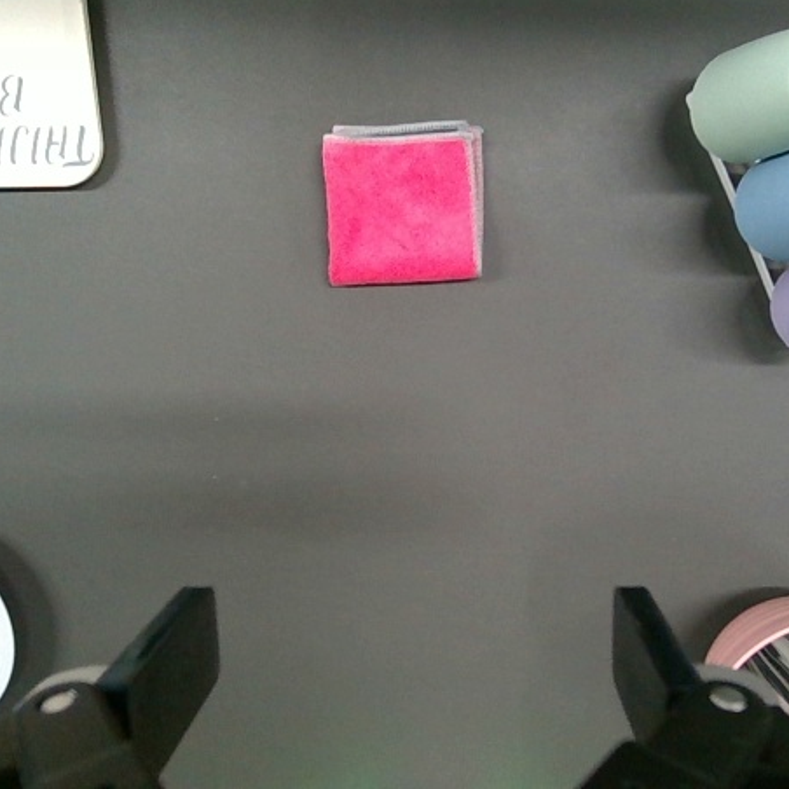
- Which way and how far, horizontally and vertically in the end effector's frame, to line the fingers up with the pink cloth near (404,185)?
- 18 millimetres left, 160 millimetres up.
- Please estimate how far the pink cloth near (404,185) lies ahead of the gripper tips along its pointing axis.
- 371 millimetres.
